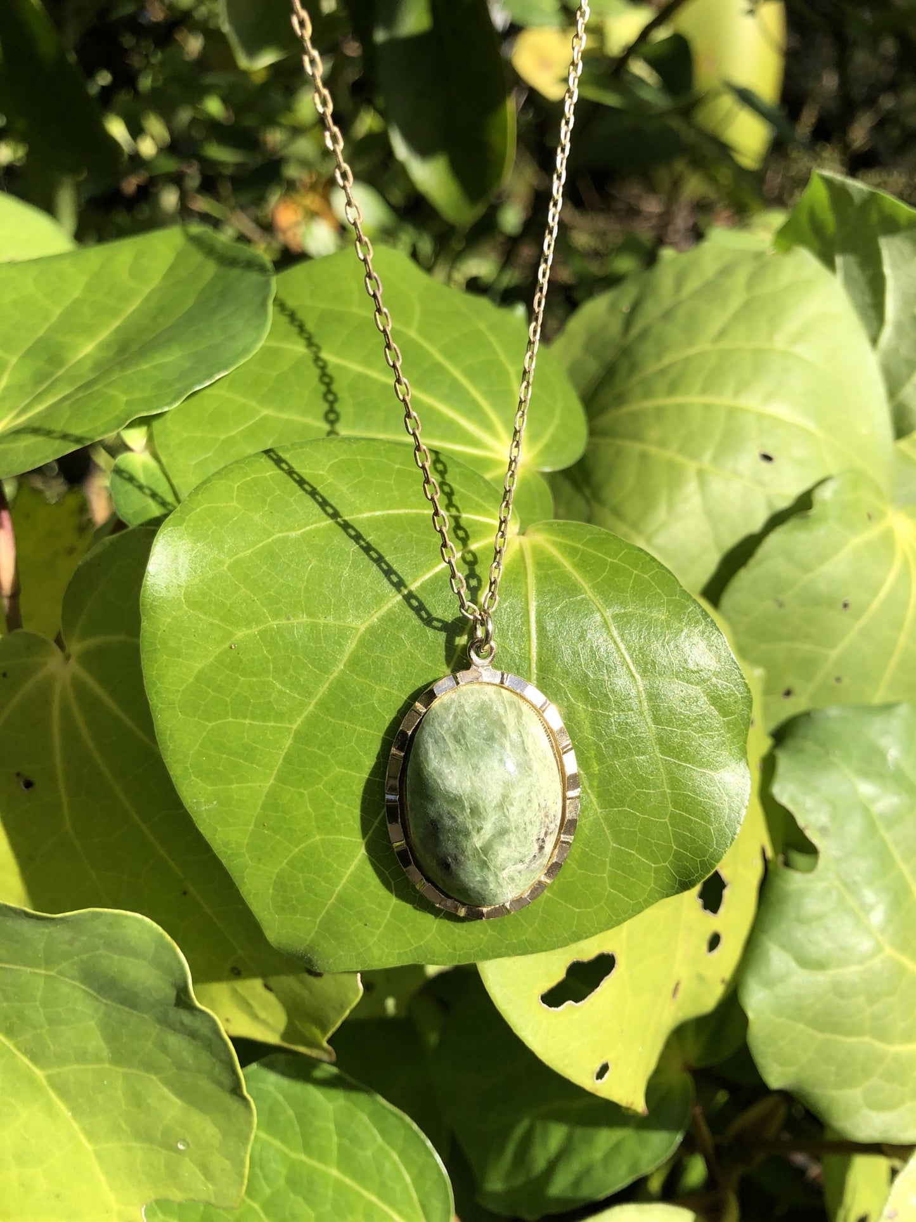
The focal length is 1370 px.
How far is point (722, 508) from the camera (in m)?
0.218
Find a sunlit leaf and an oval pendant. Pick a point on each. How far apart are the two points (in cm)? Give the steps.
Sunlit leaf: at (353, 654), depth: about 17.0 cm
Oval pendant: at (482, 792), depth: about 17.3 cm
Gap in the image plane: about 2.4 cm
Depth gap = 17.3 - 17.0 = 0.3 cm
Straight-line distance = sqrt(gap in the image plane^2 + depth gap^2) = sqrt(2.4^2 + 0.3^2) = 2.4 cm
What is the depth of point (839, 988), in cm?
19.7
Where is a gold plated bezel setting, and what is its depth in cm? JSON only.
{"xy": [399, 789], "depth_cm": 17.0}
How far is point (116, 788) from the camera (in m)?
0.181
